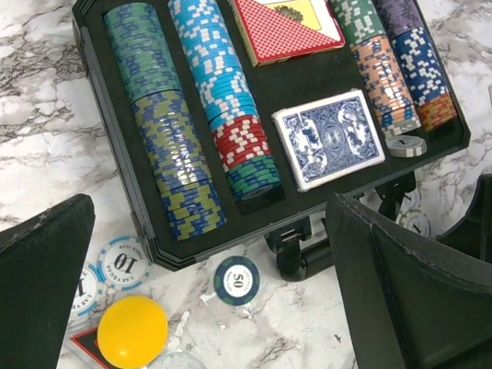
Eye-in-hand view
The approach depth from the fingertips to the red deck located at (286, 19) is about 22 cm.
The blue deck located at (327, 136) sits 20 cm from the gripper's fingertips.
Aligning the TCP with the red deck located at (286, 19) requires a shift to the right.
